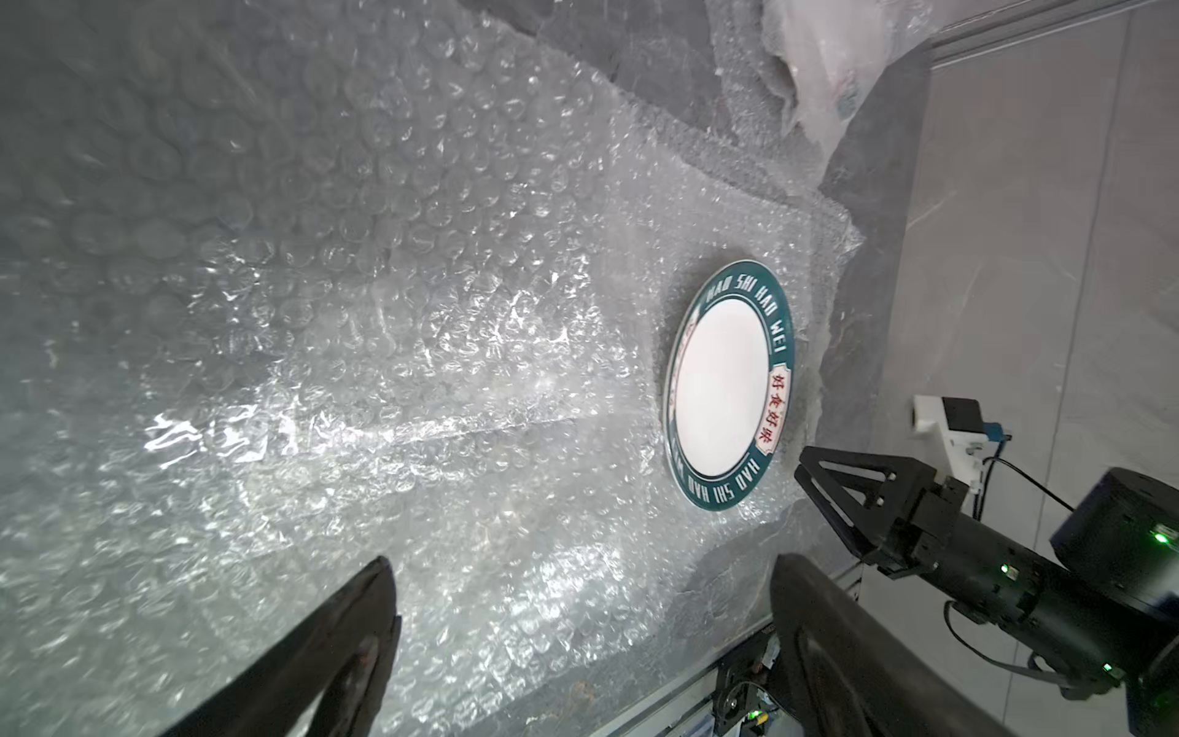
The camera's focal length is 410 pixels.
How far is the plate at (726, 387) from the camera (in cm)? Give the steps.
True size: about 18.4 cm
Opposite edges: (712, 510), (743, 261)
Size in the image = sqrt((743 - 712)^2 + (510 - 261)^2) = 251 px
Distance = focal length * true size / size in the image = 410 * 18.4 / 251 = 30.1 cm
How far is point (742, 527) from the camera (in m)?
0.371
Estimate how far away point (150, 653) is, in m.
0.133
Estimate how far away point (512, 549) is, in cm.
21.6
